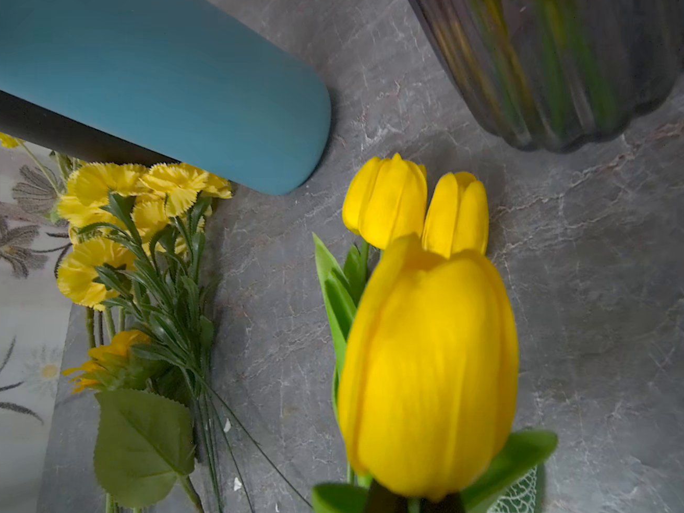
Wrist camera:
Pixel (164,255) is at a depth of 37.8 centimetres.
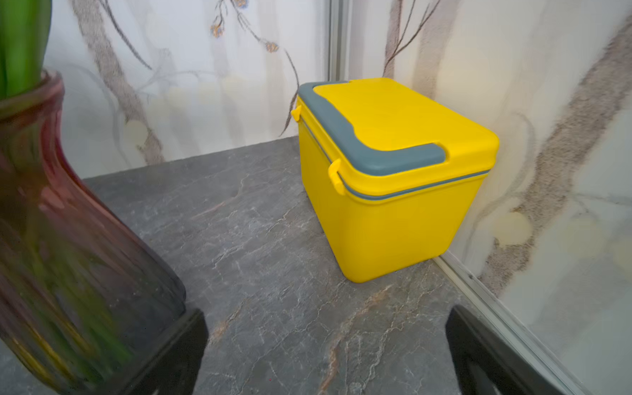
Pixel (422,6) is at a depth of 30.3 centimetres.
